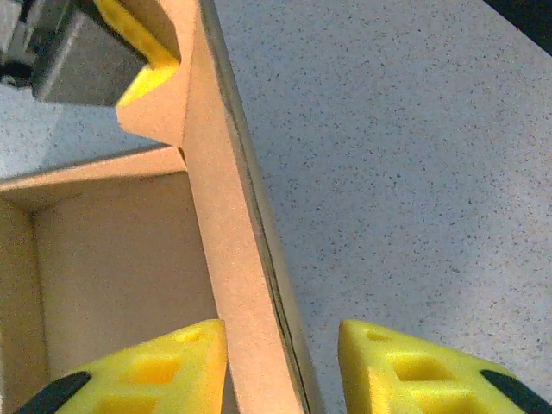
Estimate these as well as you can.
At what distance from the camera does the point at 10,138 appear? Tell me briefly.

Roughly 33.7 centimeters from the viewpoint.

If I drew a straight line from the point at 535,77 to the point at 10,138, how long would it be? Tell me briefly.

Estimated: 57.7 centimeters.

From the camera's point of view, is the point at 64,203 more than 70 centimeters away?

Nope.

